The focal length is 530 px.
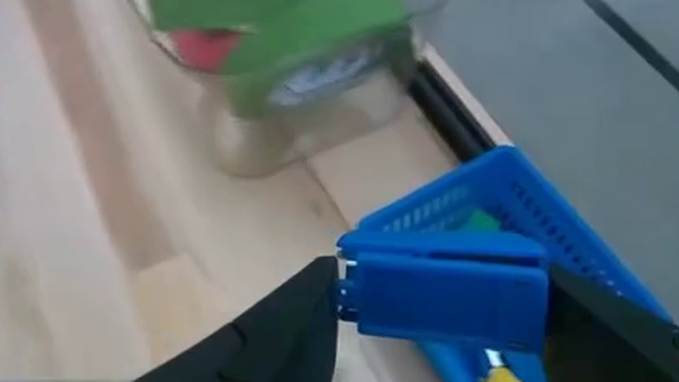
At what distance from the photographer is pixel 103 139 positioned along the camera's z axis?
363mm

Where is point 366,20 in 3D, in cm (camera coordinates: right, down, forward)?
(1.5, -8.9, 27.7)

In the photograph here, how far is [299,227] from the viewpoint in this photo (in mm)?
337

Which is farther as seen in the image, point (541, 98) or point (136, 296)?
point (541, 98)

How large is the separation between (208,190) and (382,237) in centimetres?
26.3

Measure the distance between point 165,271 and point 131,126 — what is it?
0.112 m

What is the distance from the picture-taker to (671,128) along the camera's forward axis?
1565 millimetres

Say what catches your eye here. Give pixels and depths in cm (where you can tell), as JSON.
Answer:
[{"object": "clear container", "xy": [328, 74]}, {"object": "blue stapler", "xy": [446, 294], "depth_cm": 9.2}, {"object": "tape", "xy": [279, 8], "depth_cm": 27.8}]

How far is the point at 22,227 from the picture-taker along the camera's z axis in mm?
328

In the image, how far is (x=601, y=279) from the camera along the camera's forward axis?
0.921ft

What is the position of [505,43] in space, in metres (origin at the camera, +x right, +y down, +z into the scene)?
(0.552, -0.491, 1.718)

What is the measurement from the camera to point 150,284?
0.313m

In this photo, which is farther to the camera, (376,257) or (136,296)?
(136,296)

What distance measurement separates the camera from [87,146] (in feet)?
1.183

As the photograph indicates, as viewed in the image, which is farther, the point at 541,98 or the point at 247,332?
the point at 541,98

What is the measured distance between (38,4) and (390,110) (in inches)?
11.23

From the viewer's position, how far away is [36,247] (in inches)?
12.67

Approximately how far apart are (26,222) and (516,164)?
0.291 m
